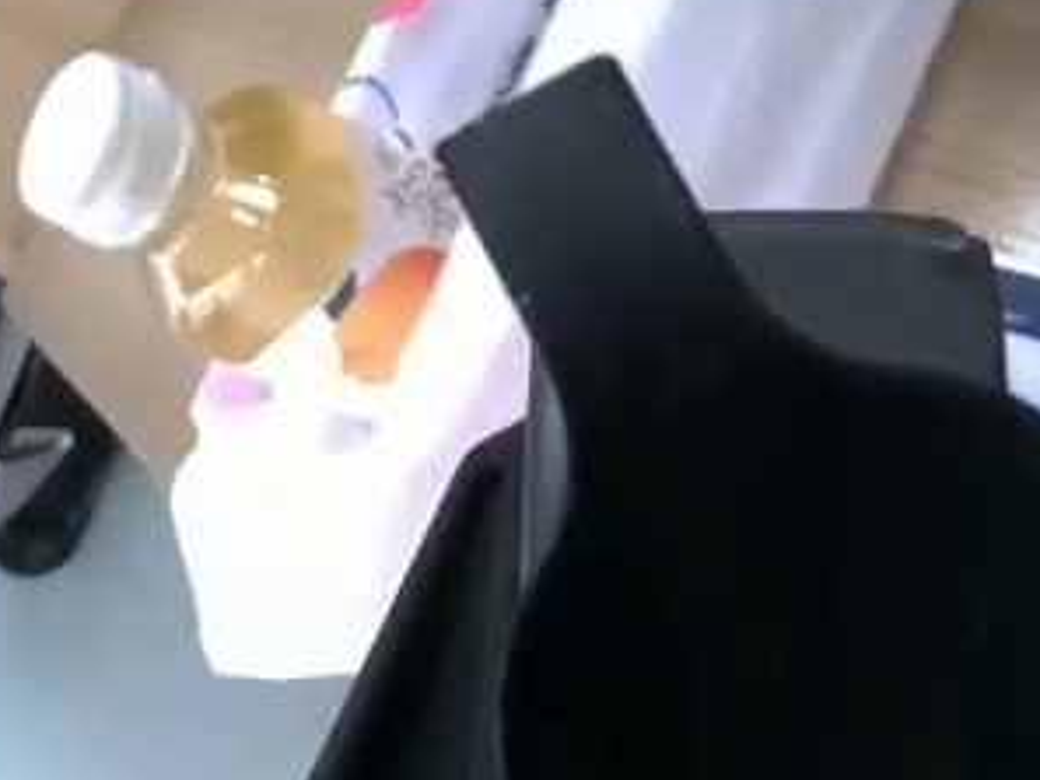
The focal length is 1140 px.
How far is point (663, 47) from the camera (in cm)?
26.4
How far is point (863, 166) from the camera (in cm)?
30.0
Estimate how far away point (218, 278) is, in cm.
26.2
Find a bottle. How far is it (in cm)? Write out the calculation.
Pixel: (285, 215)
Endpoints: (173, 327), (281, 92)
Size in the image = sqrt((281 - 173)^2 + (327 - 92)^2) = 259 px
Actual size ≈ 6.2 cm
Distance = focal length * actual size / size in the image = 1140 * 6.2 / 259 = 27.3 cm
